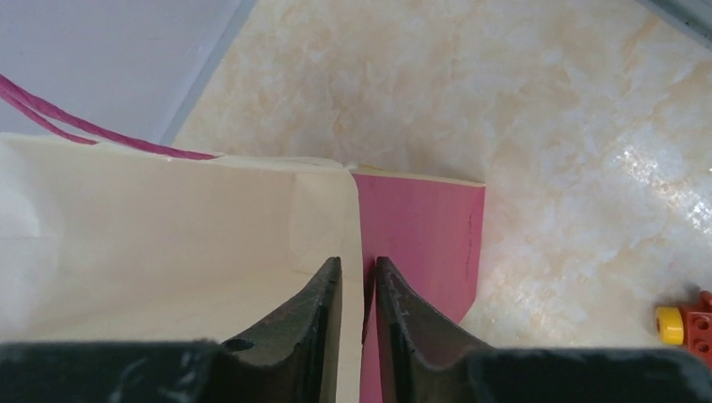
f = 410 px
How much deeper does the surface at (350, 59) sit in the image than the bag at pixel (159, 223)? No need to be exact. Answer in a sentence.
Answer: My estimate is 12 centimeters.
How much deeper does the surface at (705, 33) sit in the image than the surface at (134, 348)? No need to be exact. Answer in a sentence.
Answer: My estimate is 26 centimeters.
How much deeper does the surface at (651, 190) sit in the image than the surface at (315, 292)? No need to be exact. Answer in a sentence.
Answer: My estimate is 20 centimeters.
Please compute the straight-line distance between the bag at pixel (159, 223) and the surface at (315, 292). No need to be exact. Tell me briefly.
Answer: 24 centimeters
